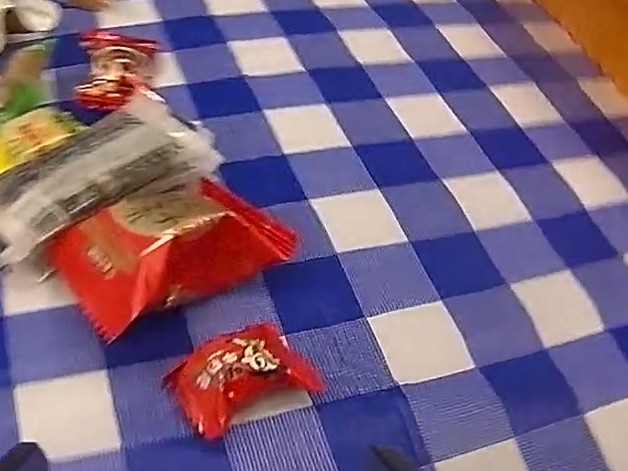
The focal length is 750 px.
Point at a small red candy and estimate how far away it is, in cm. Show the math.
Position in the image: (241, 375)
Endpoints: (178, 405), (296, 351)
Apparent size = sqrt((296 - 178)^2 + (405 - 351)^2) = 130 px
Actual size: about 3.7 cm
Depth = focal length * actual size / apparent size = 750 * 3.7 / 130 = 21.3 cm
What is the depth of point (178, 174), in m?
0.258
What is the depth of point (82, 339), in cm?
22.6
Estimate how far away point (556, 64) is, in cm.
34.3
